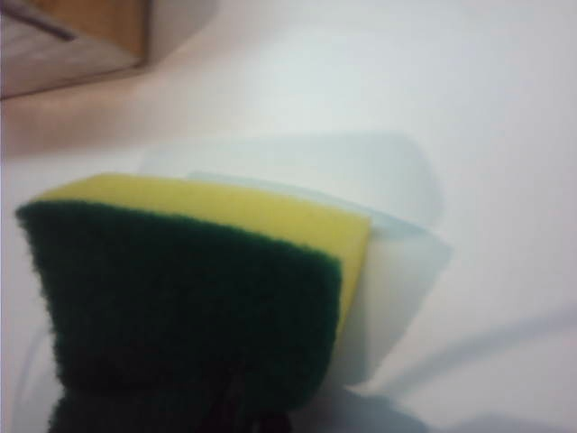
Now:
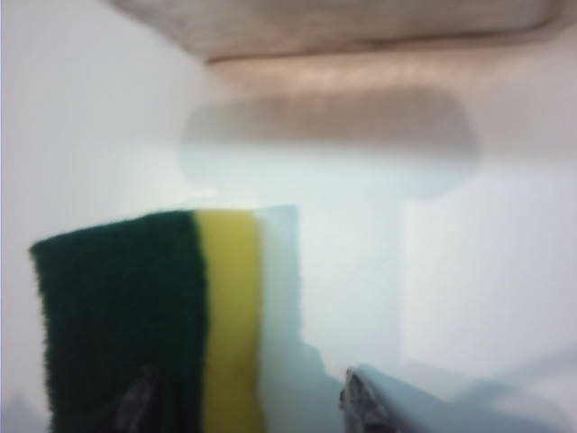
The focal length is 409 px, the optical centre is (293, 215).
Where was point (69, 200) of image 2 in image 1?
out of view
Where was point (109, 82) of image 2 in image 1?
out of view
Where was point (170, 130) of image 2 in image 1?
out of view
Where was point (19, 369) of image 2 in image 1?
out of view
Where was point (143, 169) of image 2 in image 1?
out of view
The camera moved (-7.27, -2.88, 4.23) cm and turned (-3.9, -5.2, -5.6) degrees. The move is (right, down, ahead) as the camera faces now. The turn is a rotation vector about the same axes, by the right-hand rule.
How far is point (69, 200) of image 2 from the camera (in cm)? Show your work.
Same point in image 1: out of view, so can't triangulate
Estimated depth ≈ 18.3 cm
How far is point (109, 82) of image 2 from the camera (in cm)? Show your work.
Same point in image 1: out of view, so can't triangulate
Estimated depth ≈ 17.0 cm
